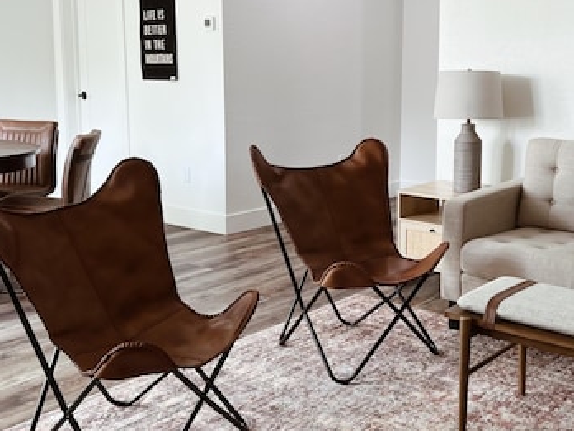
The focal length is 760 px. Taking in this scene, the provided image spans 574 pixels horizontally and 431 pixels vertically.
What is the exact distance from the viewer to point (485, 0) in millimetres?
4198

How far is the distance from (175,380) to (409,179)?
4.38 m

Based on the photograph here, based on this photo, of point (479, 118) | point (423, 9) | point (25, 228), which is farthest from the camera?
point (423, 9)

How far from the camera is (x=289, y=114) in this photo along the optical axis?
5.96 metres

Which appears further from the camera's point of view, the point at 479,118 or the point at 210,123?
the point at 210,123

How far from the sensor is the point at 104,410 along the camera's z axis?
2.92 meters

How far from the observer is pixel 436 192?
410 centimetres

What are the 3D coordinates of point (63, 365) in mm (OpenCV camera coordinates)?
(-939, 634, 3393)

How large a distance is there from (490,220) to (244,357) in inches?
53.1

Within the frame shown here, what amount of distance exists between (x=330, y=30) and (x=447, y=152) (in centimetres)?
213

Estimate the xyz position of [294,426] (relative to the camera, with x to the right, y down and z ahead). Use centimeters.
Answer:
(3, 75, 275)

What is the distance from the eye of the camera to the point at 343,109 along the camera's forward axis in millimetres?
6418

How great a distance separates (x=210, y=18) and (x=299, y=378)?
3.14 m

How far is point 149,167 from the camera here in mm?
2897

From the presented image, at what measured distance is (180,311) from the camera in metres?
2.81

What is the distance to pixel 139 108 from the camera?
243 inches

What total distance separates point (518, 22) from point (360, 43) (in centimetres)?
249

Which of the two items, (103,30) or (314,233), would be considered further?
(103,30)

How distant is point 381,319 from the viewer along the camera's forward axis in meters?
3.82

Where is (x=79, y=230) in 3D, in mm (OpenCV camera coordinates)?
(-691, 47, 2662)

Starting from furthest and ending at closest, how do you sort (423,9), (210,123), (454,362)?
(423,9) → (210,123) → (454,362)

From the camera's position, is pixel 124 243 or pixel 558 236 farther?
pixel 558 236

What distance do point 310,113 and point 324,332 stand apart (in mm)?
2815
